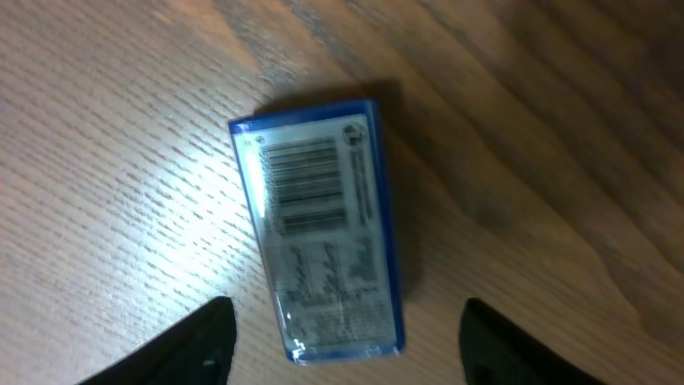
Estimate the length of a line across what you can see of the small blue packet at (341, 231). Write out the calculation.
Actual span ≈ 3.6 cm
Edges: (259, 245), (391, 224)
Span in pixels = sqrt((391 - 259)^2 + (245 - 224)^2) = 134 px
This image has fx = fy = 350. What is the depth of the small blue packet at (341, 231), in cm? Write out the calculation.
Depth = focal length * actual span / span in pixels = 350 * 3.6 / 134 = 9.4 cm
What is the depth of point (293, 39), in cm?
10.0
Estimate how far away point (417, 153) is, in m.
0.11
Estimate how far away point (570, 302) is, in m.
0.12
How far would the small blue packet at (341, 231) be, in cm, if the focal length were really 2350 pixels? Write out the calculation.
Depth = focal length * actual span / span in pixels = 2350 * 3.6 / 134 = 63.1 cm
